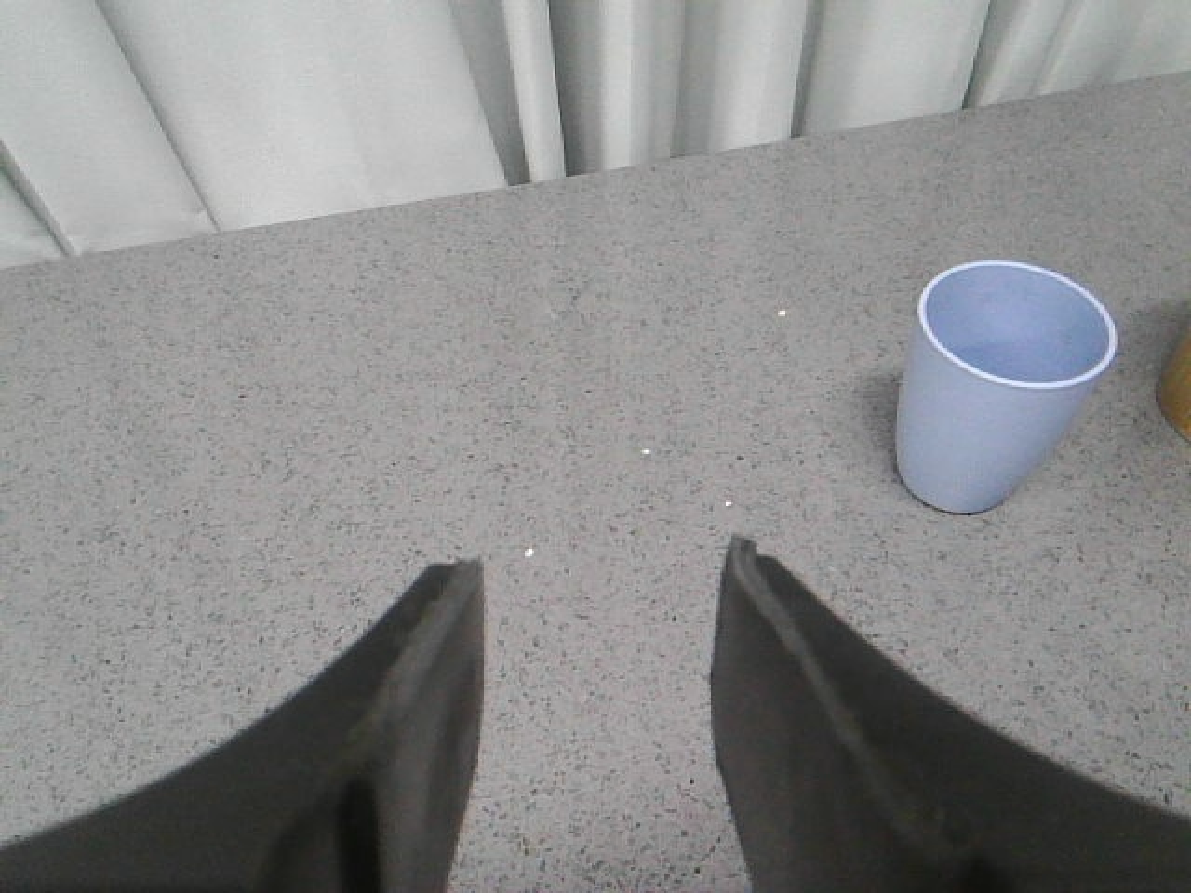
Q1. what is distance of the blue cup seen at (1002,386) to the camera
Answer in cm. No need to be exact. Just the number.
A1. 36

